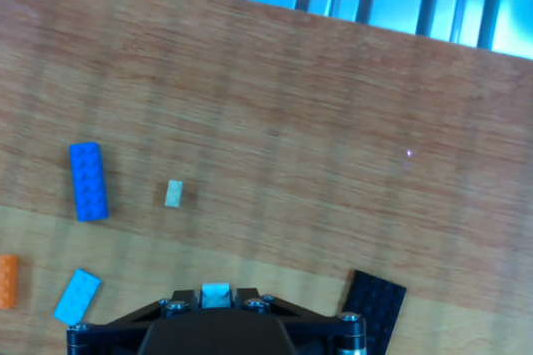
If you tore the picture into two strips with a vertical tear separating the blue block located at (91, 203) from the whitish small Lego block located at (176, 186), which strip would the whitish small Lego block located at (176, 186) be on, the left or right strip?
right
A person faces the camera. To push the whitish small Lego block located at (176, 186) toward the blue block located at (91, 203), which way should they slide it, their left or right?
right
